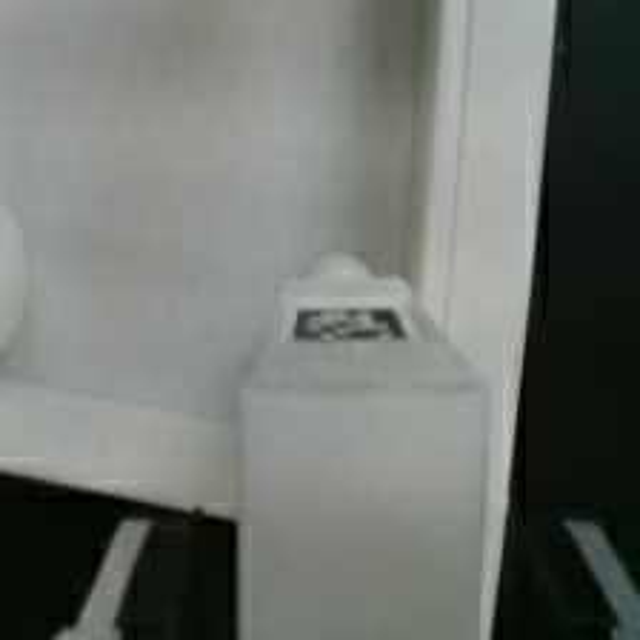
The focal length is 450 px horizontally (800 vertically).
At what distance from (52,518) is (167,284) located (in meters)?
0.060

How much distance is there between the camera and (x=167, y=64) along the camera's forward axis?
0.137 metres

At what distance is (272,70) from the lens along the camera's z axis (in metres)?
0.138

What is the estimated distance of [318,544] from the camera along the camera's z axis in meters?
0.060

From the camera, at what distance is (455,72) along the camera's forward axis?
11.2 cm

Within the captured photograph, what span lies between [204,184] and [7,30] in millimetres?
64

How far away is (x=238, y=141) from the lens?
0.139m

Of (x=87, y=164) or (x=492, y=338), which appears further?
(x=87, y=164)

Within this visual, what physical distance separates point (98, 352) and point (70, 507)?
3.2 centimetres

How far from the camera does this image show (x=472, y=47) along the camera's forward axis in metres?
0.112

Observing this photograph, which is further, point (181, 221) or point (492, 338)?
point (181, 221)

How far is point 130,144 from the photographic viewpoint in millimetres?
139

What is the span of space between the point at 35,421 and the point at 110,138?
2.10 inches

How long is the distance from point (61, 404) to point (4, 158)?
0.046 metres

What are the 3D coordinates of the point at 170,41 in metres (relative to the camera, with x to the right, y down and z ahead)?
(-0.047, -0.046, 0.137)

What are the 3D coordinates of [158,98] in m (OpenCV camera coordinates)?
(-0.051, -0.037, 0.138)

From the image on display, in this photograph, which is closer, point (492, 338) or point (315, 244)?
point (492, 338)

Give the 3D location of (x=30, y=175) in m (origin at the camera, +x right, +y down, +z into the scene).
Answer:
(-0.091, -0.024, 0.140)

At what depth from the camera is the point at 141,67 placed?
13.7 cm

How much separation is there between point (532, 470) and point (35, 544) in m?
0.166

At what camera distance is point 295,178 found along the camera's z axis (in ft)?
0.461
